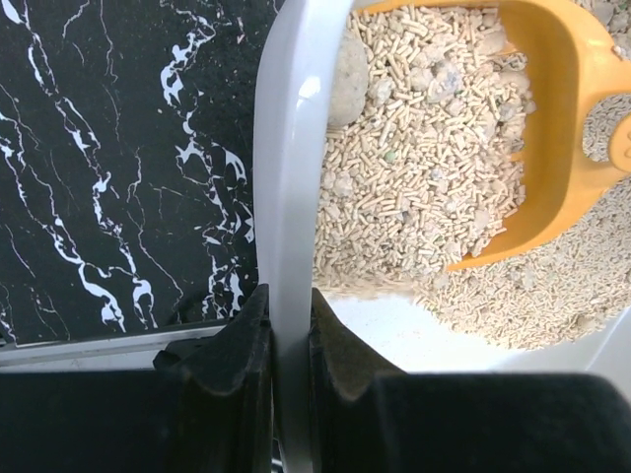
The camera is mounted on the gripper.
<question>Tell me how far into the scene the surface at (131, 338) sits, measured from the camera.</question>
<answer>The range from the camera to the surface at (131, 338) is 40.9cm.</answer>
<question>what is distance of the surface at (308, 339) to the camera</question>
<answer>The range from the camera to the surface at (308, 339) is 9.6cm.</answer>
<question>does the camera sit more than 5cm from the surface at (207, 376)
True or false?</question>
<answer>true</answer>
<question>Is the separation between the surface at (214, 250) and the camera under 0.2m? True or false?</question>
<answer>false</answer>
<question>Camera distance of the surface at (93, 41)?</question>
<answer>Along the camera's viewing axis, the surface at (93, 41) is 30.2cm out.</answer>
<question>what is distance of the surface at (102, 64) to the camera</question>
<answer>The surface at (102, 64) lies at roughly 30.8cm from the camera.</answer>
